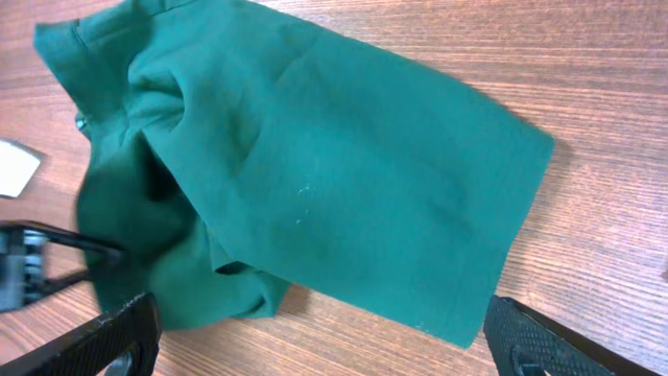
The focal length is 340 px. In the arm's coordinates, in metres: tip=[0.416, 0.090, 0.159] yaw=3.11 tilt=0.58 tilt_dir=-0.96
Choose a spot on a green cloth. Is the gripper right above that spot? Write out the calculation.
Green cloth: at (305, 163)
Where the gripper would land: (411, 243)
Error right in the image ≈ -0.078 m
Error up in the image ≈ 0.058 m
Image right, in the arm's axes = (cos(yaw), sin(yaw)) = (cos(3.11), sin(3.11)) = (-1.000, 0.032)
Image up, in the arm's axes = (-sin(yaw), cos(yaw)) = (-0.032, -1.000)
Move = error right · image right + error up · image up = -0.078 · (-1.000, 0.032) + 0.058 · (-0.032, -1.000) = (0.076, -0.060) m
New position = tip + move = (0.416, 0.090) + (0.076, -0.060) = (0.492, 0.030) m
Distance to move = √(0.076² + (-0.060)²) = 0.097 m
Lined up (within 0.02 m)? 0.097 ≥ 0.02, so no
